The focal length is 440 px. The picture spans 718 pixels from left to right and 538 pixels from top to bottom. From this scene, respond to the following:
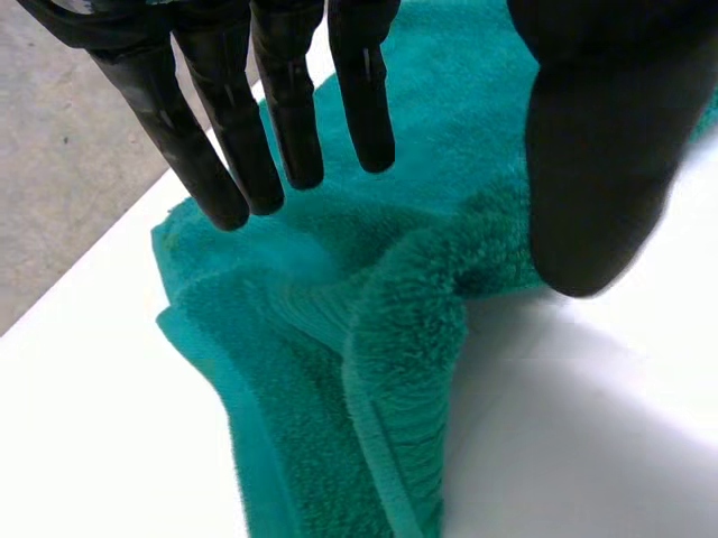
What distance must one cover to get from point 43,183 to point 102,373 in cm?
30.3

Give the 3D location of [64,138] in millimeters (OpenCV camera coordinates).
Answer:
(-340, -155, 501)

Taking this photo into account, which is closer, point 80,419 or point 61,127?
point 80,419

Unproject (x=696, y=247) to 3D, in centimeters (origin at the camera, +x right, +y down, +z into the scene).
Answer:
(11.4, -0.9, 14.8)

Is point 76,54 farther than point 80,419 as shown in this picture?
Yes

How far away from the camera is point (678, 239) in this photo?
15.2 cm

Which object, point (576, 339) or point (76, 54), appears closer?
point (576, 339)

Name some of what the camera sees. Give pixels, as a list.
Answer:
- layers [338,371]

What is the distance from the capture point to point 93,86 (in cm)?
50.2

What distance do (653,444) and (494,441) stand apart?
0.043 m

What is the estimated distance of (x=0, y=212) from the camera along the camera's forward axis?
1.606 ft

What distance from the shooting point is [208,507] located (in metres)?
0.198

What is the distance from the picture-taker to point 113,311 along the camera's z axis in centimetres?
39.3

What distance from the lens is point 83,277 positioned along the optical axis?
0.491 meters

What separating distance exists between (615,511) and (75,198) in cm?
60.0

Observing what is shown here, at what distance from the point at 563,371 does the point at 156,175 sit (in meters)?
0.562

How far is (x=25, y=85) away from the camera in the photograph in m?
0.468

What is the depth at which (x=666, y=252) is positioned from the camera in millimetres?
151
